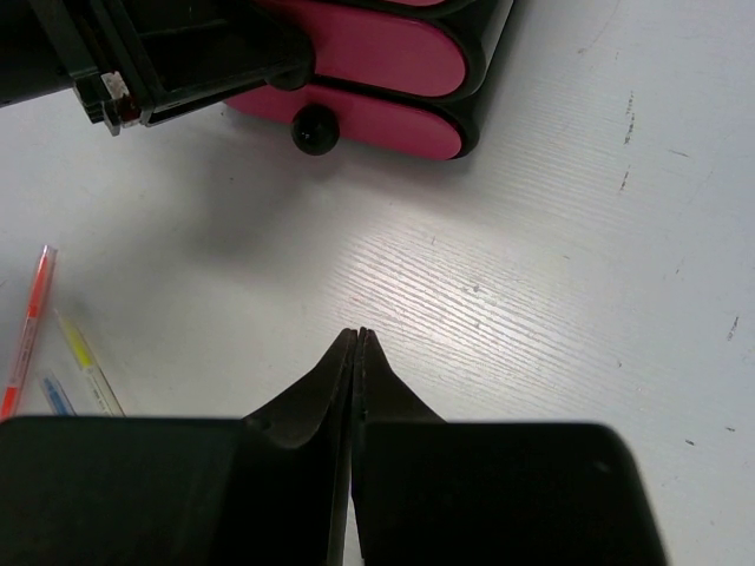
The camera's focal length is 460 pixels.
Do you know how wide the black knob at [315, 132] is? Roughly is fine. 0.03 m
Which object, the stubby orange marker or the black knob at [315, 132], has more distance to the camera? The stubby orange marker
